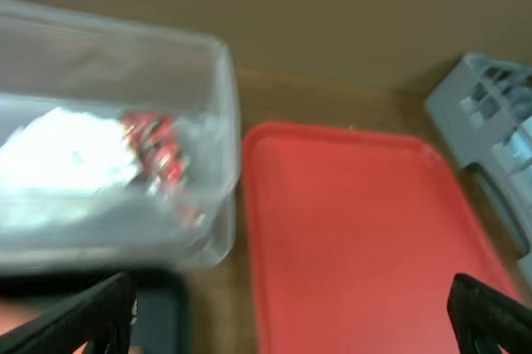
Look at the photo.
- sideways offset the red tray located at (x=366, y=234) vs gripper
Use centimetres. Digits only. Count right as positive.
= 8.2
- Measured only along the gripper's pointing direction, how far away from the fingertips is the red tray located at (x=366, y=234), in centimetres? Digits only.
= 22.8
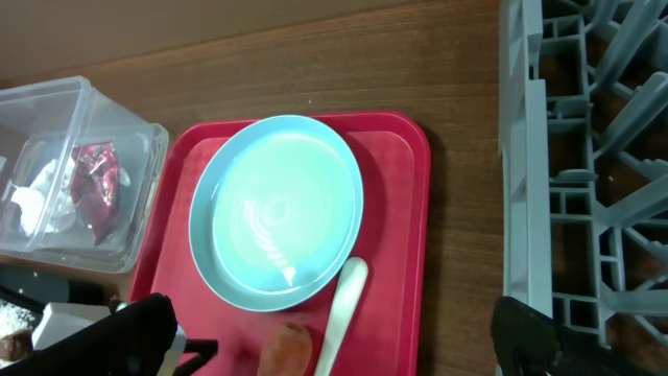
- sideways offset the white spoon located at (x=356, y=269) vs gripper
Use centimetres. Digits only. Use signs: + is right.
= 2.0
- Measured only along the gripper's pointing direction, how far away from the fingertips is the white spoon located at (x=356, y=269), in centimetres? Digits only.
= 15.2
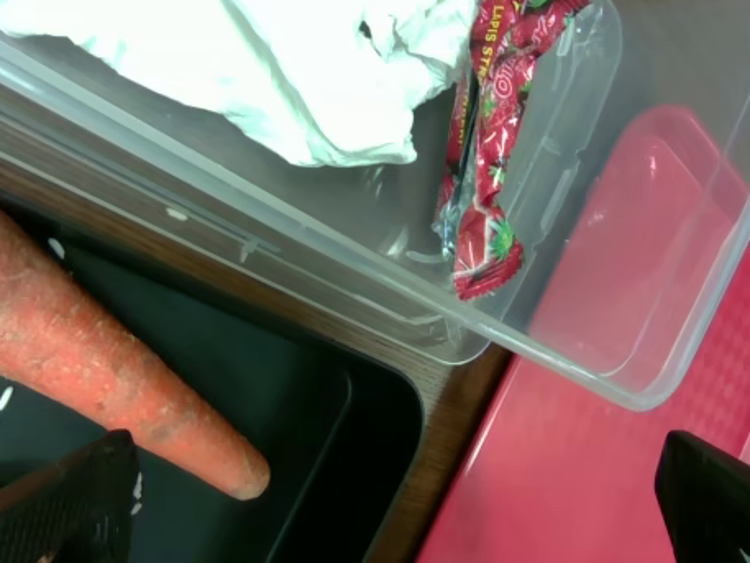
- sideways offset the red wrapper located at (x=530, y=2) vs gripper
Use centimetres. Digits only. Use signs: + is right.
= 4.7
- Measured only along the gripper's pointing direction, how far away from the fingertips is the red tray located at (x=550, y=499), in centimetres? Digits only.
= 14.1
